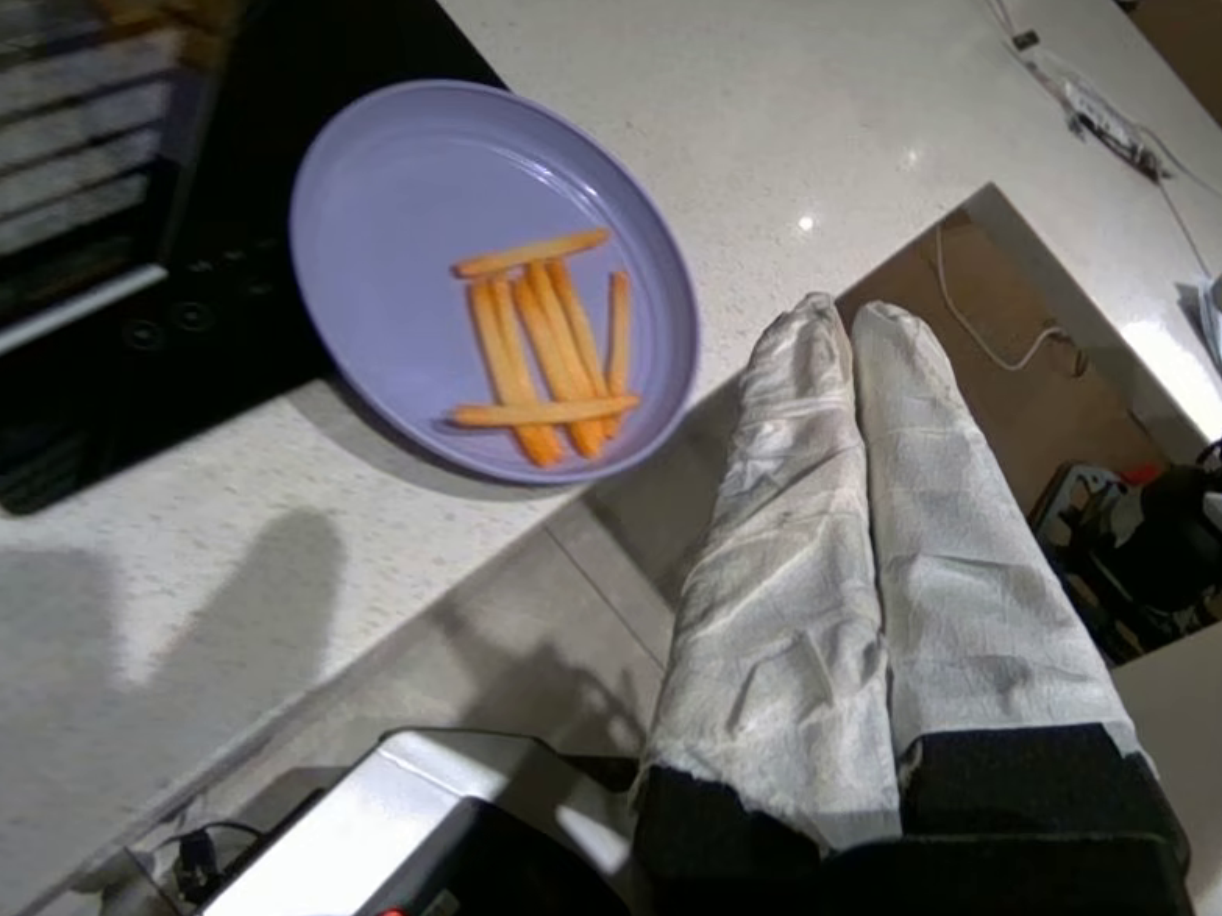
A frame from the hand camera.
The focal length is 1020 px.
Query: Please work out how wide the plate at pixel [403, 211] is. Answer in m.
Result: roughly 0.192 m
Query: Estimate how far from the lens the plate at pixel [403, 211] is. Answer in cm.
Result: roughly 43.8 cm
